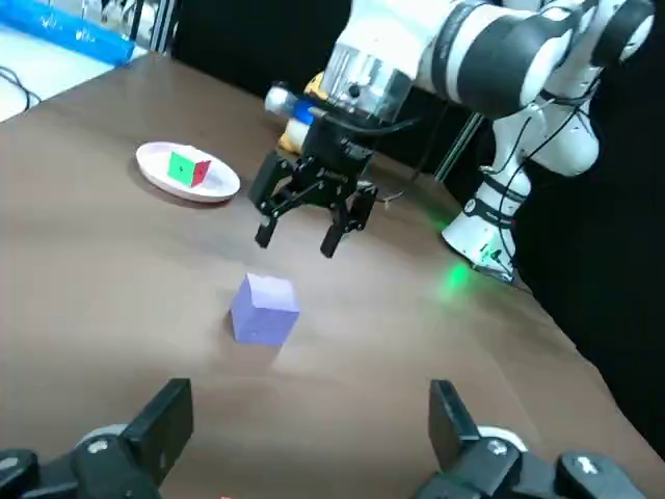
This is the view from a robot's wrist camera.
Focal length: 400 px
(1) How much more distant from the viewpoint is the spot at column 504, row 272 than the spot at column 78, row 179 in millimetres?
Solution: 472 millimetres
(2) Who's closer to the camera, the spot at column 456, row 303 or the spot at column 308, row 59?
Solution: The spot at column 456, row 303
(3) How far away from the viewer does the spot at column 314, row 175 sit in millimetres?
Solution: 445 millimetres
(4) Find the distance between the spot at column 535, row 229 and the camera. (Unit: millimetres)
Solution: 1101 millimetres
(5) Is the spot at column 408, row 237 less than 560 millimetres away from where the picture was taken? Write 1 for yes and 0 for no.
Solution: 0
